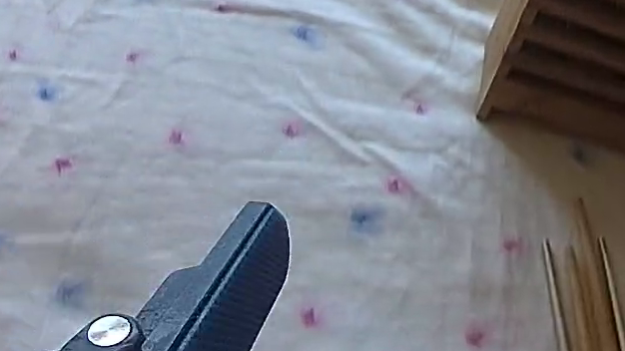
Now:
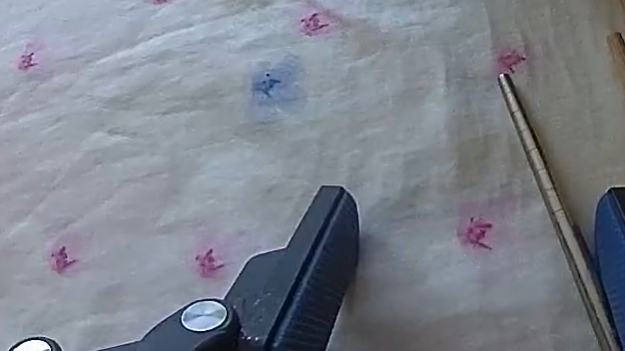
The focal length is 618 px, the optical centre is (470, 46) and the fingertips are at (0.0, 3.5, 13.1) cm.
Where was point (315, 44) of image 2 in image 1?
[395, 200]
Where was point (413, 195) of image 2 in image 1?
[443, 307]
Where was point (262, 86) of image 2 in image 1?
[357, 217]
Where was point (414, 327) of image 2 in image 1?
out of view
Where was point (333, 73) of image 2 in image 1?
[404, 222]
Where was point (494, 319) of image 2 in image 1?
out of view
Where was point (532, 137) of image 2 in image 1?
[516, 292]
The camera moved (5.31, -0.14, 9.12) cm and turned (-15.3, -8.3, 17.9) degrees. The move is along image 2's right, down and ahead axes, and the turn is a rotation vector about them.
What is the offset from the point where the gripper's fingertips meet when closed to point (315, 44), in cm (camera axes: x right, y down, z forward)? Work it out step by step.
Match in image 1: (395, 200)
Lens distortion: small
Corrected for the turn = (395, 200) rotated by (15.3, 8.3, -17.9) degrees = (509, 35)
Disparity in x = 509 - 315 = 194 px
Pixels from centre = 509 - 470 = 39 px
Depth = (focal length × move right - pixels from centre × move ahead) / disparity = (618 × 5.31 - 39 × 9.12) / 194 = (3281.58 - 355.68) / 194 = 2925.9 / 194 = 15.1 cm
Right of the camera = (x - centre x) × depth / focal length = (315 - 470) × 15.1 / 618 = -3.8 cm
Down from the camera = (y - centre y) × depth / focal length = (44 - 46) × 15.1 / 618 = 0.0 cm
Offset = (right, down, depth) - fingertips = (-3.8, 0.0, 15.1) - (0.0, 3.5, 13.1) = (-3.8, -3.5, 2.0) cm
If I closed now, would that point be between the fingertips? no
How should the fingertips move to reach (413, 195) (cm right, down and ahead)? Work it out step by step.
Match in image 1: (443, 307)
Lens distortion: large, but it has little effect on this depth
Corrected for the turn = (443, 307) rotated by (15.3, 8.3, -17.9) degrees = (583, 115)
Disparity in x = 583 - 413 = 170 px
Pixels from centre = 583 - 470 = 113 px
Depth = (focal length × move right - pixels from centre × move ahead) / disparity = (618 × 5.31 - 113 × 9.12) / 170 = (3281.58 - 1030.56) / 170 = 2251.02 / 170 = 13.2 cm
Right of the camera = (x - centre x) × depth / focal length = (413 - 470) × 13.2 / 618 = -1.2 cm
Down from the camera = (y - centre y) × depth / focal length = (195 - 46) × 13.2 / 618 = 3.2 cm
Offset = (right, down, depth) - fingertips = (-1.2, 3.2, 13.2) - (0.0, 3.5, 13.1) = (-1.2, -0.3, 0.1) cm
If I closed now, would that point be between the fingertips? yes
